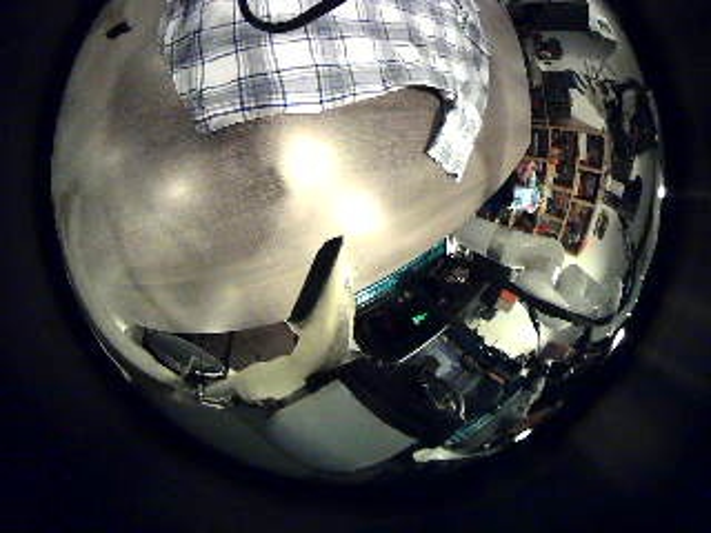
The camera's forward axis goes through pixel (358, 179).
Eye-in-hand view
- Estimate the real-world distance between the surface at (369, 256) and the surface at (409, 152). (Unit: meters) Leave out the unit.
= 0.144
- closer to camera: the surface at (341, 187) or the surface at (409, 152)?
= surface at (341, 187)
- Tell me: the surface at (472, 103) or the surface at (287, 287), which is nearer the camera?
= surface at (287, 287)
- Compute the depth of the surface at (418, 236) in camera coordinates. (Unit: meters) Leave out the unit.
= 0.246
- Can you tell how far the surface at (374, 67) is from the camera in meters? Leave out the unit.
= 0.143
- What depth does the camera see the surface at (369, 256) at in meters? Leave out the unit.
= 0.209
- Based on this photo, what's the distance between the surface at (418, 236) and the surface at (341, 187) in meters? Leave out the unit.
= 0.157
